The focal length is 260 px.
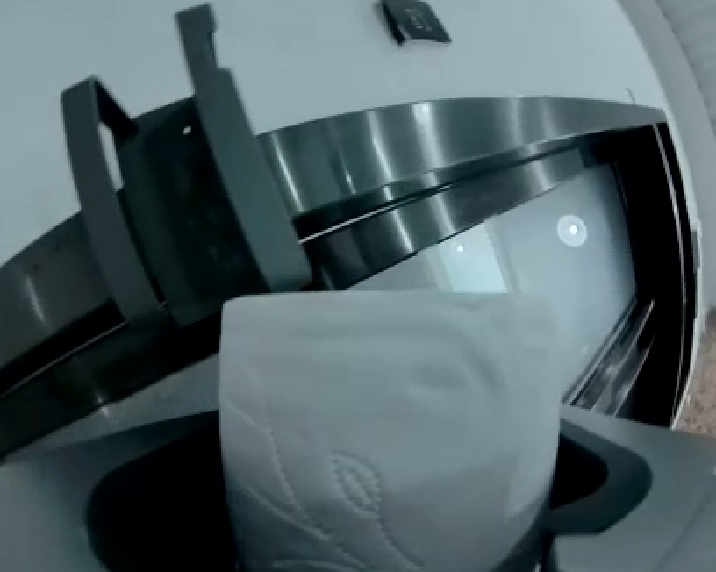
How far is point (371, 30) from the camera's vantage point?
0.862 ft

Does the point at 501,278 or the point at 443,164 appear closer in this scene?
the point at 443,164

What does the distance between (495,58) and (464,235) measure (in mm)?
343

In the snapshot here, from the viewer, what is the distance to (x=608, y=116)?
0.38m

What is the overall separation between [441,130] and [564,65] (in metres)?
0.53

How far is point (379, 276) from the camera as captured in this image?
1.547ft

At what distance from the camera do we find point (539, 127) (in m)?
0.29

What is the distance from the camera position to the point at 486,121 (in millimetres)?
260

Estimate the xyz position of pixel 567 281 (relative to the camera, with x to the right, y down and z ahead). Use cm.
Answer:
(61.7, -0.9, 64.3)

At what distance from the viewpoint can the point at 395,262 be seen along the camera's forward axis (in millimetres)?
471

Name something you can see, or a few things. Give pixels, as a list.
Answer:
- white embossed toilet paper roll [383, 499]

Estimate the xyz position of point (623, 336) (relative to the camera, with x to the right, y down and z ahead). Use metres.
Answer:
(1.072, 0.218, 0.766)

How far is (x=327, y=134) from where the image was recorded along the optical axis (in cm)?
20.7

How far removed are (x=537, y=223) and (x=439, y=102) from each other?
527 mm

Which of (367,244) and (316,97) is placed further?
(367,244)

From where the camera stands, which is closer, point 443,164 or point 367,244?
point 443,164

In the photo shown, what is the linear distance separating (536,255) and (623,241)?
685mm

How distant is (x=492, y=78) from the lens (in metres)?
0.32
